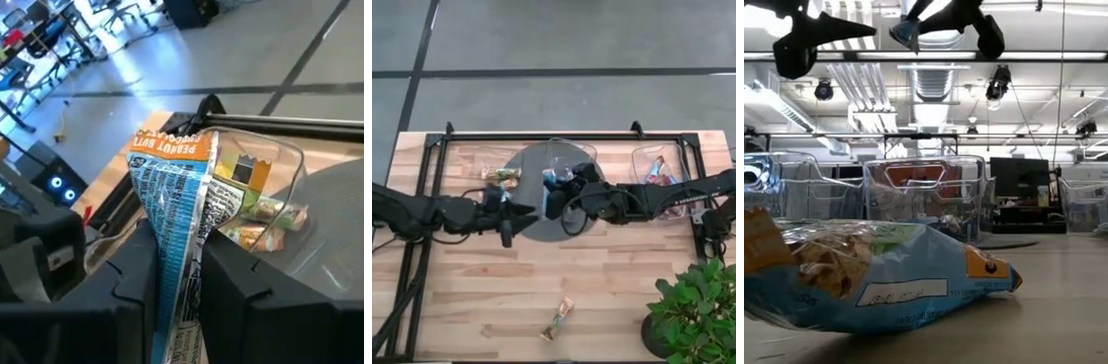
<question>distance camera the tan bars at column 266, row 218
Measure in m.</question>
<answer>0.43m</answer>
<question>In three-dimensional space, how far apart are the bar at column 174, row 202 and the tan bars at column 266, row 218? Measure in m.</question>
<answer>0.36m</answer>
<question>What depth does the camera see the bar at column 174, row 202 at? Measure in m.</question>
<answer>0.09m</answer>
